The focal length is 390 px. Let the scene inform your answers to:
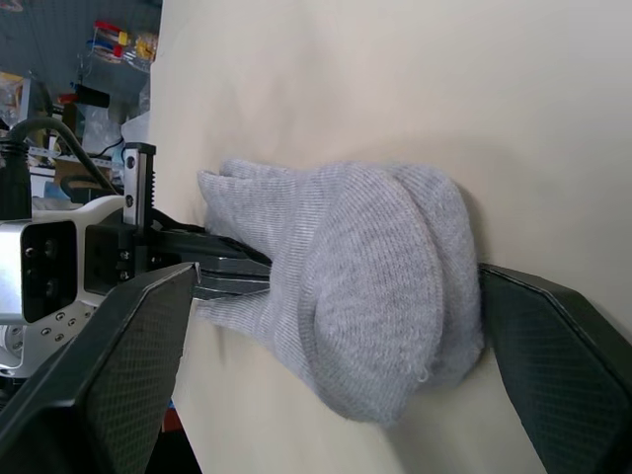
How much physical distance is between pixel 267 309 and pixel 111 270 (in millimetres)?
88

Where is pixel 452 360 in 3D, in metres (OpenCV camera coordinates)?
(0.033, 0.031, 0.092)

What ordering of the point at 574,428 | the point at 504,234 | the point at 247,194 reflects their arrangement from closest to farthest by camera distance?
the point at 574,428 → the point at 504,234 → the point at 247,194

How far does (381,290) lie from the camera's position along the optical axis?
8.4cm

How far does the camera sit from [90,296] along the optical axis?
0.20 m

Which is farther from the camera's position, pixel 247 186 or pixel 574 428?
pixel 247 186

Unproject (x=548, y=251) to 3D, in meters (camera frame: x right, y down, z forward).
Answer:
(0.053, 0.004, 0.086)

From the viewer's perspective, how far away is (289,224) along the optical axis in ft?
0.50

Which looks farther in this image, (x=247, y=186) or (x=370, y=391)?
(x=247, y=186)

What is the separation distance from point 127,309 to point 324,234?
0.05 metres

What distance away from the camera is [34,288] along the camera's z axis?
0.533 ft

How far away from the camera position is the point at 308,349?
0.10 metres

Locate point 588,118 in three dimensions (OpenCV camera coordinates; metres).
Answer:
(0.060, -0.025, 0.083)

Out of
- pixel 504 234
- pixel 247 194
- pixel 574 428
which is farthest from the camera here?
pixel 247 194

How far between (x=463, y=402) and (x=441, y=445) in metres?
0.02

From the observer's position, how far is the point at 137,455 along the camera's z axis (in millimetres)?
68

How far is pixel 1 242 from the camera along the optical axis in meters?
0.15

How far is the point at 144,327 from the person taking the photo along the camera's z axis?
0.07 metres

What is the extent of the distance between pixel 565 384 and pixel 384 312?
0.113 ft

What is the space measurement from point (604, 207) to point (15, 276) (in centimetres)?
19.9

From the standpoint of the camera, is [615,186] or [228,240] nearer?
[615,186]

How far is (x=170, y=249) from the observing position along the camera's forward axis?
0.20 m
